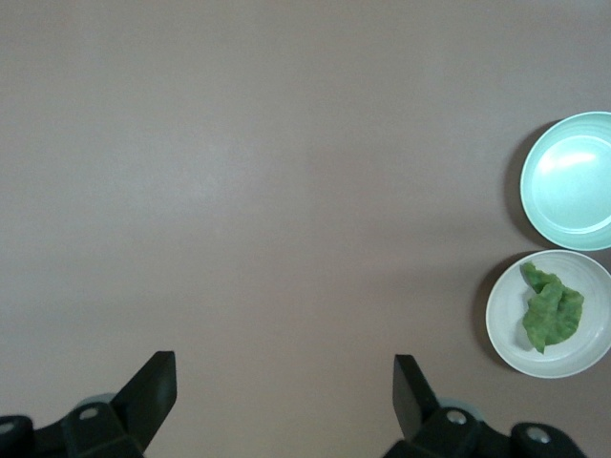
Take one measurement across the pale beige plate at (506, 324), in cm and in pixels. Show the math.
Actual size ≈ 19.9 cm
Edge pixels: (548, 250), (548, 378)
Size in the image = 378 − 250 = 128 px
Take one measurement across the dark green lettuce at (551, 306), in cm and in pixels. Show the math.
Actual size ≈ 7.7 cm
Edge pixels: (527, 307), (582, 306)
Size in the image = √((582 − 527)² + (307 − 306)²) = 55 px
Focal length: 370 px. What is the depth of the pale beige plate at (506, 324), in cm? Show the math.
Distance = focal length × actual size / size in the image = 370 × 19.9 / 128 = 57.5 cm
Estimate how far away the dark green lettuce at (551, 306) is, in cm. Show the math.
Distance = focal length × actual size / size in the image = 370 × 7.7 / 55 = 51.8 cm
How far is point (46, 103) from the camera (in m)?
0.568
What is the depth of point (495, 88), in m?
0.541
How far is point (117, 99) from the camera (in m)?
0.563
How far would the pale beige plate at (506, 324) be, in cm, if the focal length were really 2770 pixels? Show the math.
Distance = focal length × actual size / size in the image = 2770 × 19.9 / 128 = 430.6 cm
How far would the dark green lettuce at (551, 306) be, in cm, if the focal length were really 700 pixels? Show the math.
Distance = focal length × actual size / size in the image = 700 × 7.7 / 55 = 98.0 cm
